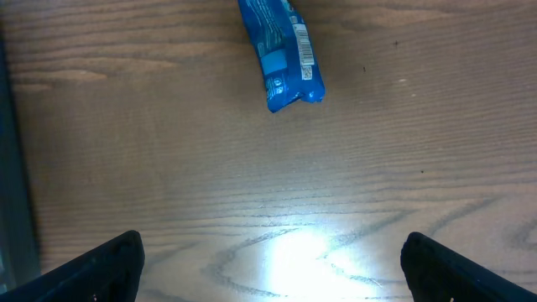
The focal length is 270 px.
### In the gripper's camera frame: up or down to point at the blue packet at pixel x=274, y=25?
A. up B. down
A. up

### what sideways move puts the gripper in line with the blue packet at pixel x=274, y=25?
4 mm to the right

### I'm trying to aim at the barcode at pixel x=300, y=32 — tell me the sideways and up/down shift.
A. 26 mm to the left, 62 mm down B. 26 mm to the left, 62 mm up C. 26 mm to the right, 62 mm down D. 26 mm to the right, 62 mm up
D. 26 mm to the right, 62 mm up

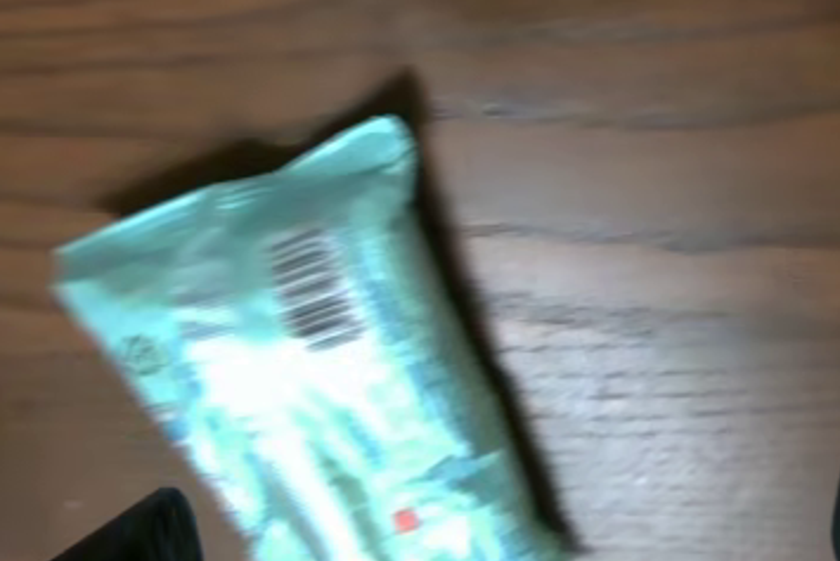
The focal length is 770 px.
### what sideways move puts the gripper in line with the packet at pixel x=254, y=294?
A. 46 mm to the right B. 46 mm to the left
B. 46 mm to the left

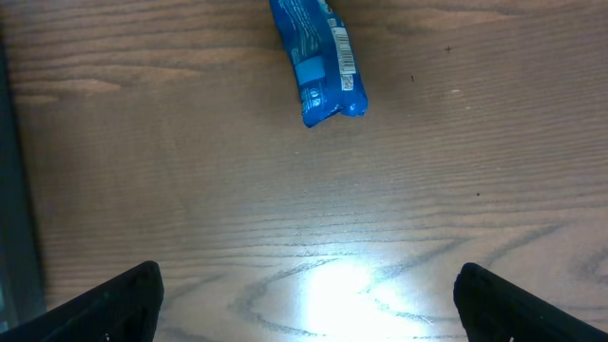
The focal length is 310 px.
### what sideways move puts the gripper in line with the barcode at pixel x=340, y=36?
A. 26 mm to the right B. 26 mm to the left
A. 26 mm to the right

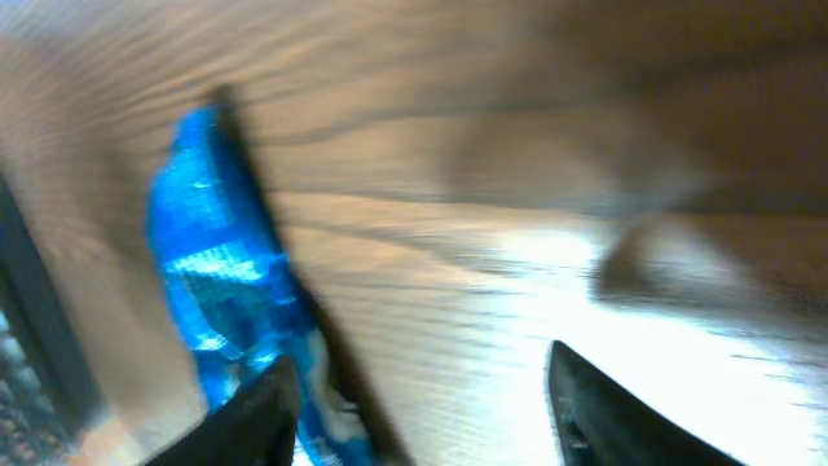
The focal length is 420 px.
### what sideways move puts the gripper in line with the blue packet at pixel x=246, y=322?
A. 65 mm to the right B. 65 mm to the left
B. 65 mm to the left

